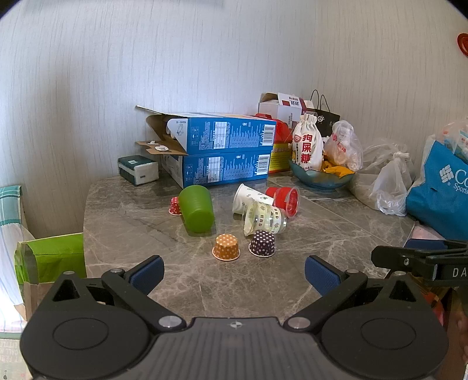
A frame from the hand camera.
If the red cup at pixel x=286, y=198 and the green cup at pixel x=195, y=205 were packed in a box in reverse order from how the photo shows them, which side would the green cup at pixel x=195, y=205 be on, right or left?
right

Starting at the red cup at pixel x=286, y=198 in the picture, which horizontal direction leads toward the green cup at pixel x=195, y=205, left or right?
left

